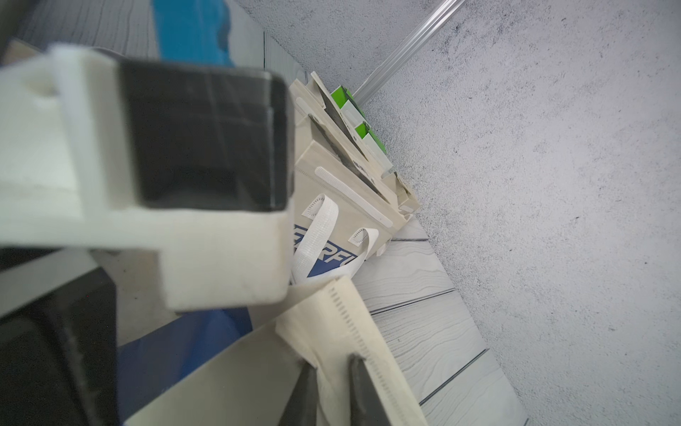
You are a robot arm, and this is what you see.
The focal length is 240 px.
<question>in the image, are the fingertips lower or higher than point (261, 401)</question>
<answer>higher</answer>
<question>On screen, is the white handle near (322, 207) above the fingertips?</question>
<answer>yes</answer>
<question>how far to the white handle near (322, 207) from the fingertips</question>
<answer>170mm</answer>
